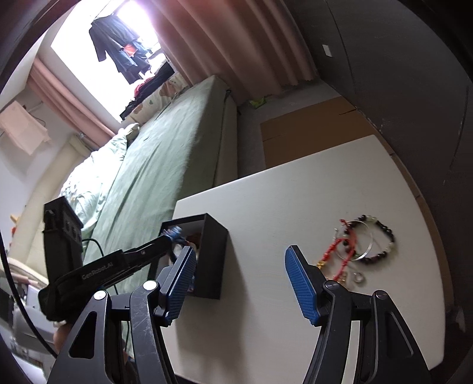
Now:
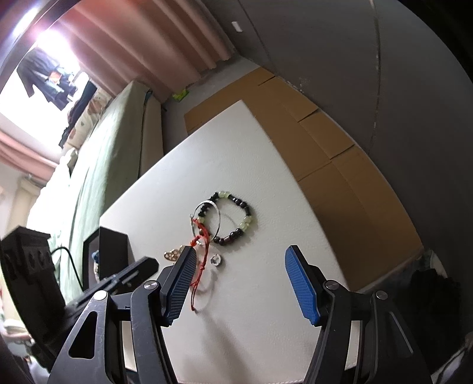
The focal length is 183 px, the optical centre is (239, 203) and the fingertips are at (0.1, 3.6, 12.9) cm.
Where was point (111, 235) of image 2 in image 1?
[215, 225]
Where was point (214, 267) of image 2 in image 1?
[355, 283]
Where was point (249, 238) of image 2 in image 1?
[390, 261]
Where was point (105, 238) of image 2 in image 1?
[209, 225]
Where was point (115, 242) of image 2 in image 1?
[217, 233]
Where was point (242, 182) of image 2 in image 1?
[386, 212]
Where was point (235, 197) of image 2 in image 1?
[382, 224]
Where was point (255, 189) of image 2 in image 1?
[397, 220]
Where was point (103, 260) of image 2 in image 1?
[204, 246]
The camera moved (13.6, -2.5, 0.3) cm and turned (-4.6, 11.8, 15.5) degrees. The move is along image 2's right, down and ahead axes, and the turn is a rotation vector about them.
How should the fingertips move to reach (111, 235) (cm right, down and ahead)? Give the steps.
Match in image 1: (215, 225)
Lens distortion: too large to triangulate
Depth by eye: about 25.3 cm
Right of the camera: about -21.8 cm
Down from the camera: about 5.5 cm
From the fingertips = (right, down, depth) - fingertips = (-21.8, 5.5, 25.3) - (0.1, 3.6, 12.9) = (-21.9, 1.9, 12.4) cm
Between the fingers? no
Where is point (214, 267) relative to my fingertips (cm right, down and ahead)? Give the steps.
Match in image 1: (355, 283)
Lens distortion: too large to triangulate
Depth by eye: about 18.5 cm
Right of the camera: about -2.6 cm
Down from the camera: about 6.8 cm
From the fingertips = (right, down, depth) - fingertips = (-2.6, 6.8, 18.5) - (0.1, 3.6, 12.9) = (-2.7, 3.2, 5.6) cm
Between the fingers? no
